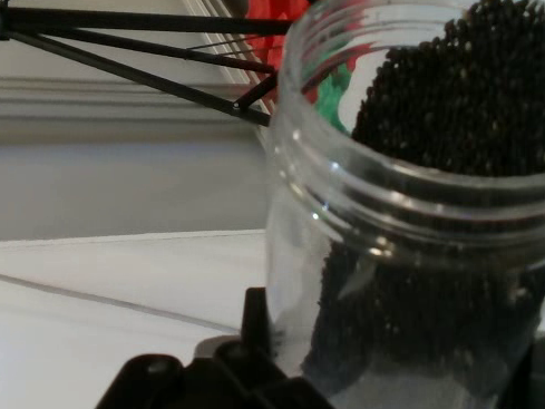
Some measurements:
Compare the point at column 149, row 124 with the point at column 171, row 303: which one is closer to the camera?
point at column 171, row 303
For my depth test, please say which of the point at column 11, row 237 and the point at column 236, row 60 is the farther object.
point at column 236, row 60
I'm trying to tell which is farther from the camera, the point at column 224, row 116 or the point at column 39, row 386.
point at column 224, row 116
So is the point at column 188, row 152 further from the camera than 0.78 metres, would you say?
Yes
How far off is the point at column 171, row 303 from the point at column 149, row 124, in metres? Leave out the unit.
0.399
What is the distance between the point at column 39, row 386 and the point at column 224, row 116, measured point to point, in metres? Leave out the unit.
0.602
